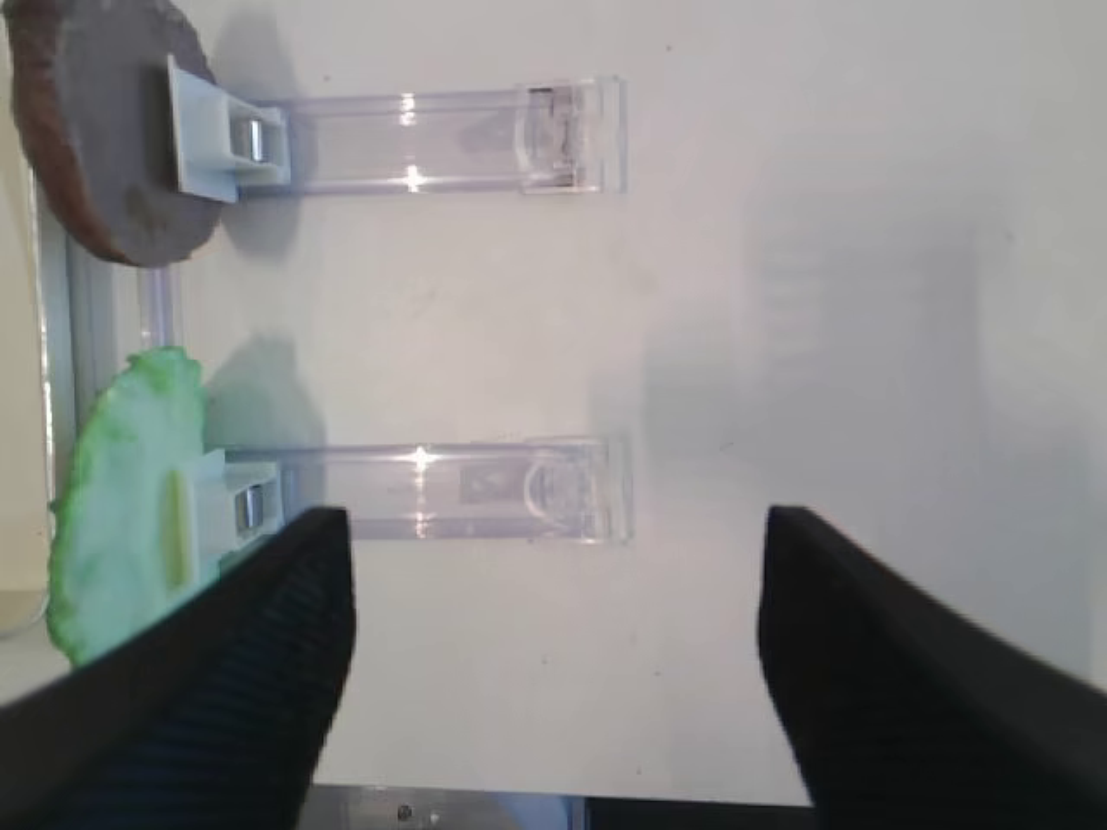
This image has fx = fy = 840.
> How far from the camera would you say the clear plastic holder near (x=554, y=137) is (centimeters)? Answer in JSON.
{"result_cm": 29.5}
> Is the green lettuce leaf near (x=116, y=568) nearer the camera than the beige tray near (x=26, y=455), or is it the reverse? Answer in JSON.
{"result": "green lettuce leaf"}
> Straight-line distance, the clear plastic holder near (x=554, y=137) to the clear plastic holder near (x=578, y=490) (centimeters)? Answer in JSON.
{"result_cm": 12.5}
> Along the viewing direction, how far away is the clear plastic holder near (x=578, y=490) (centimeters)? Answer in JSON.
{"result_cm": 30.6}
